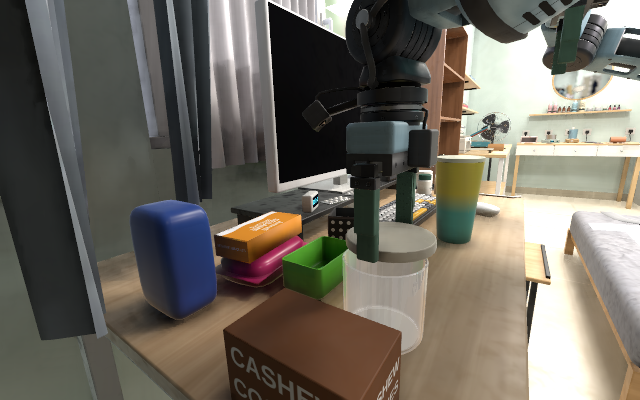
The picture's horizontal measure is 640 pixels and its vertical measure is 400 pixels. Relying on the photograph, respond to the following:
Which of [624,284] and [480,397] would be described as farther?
[624,284]

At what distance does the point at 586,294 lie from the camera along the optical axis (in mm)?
1679

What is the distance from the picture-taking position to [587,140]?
3768mm

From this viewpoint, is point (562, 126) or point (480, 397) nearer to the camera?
point (480, 397)

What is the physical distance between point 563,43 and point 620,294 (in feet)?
4.029

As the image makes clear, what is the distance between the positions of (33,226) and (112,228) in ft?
1.375

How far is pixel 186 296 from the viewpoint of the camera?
361 millimetres

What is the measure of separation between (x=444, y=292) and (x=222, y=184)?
2.218ft

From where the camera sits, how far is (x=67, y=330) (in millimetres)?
289

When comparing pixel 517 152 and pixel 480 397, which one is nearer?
pixel 480 397

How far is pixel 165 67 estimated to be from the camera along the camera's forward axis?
460mm

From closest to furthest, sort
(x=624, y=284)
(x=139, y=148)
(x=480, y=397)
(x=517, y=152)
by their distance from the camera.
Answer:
(x=480, y=397), (x=139, y=148), (x=624, y=284), (x=517, y=152)

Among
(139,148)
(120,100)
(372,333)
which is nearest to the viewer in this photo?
(372,333)

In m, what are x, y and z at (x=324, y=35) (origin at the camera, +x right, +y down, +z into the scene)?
(0.011, -0.409, 0.704)

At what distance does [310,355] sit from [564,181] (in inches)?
201.97

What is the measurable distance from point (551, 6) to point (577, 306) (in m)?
2.013

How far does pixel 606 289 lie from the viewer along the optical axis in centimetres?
125.5

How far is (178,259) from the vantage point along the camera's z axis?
0.347 m

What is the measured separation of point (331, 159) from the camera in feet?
2.597

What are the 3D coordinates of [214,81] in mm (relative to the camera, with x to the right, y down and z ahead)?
(-251, -282, 674)

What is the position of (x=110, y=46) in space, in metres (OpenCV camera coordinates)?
(-0.440, -0.322, 0.594)

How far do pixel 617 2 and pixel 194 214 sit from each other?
5.336 metres

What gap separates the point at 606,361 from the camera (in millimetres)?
1199
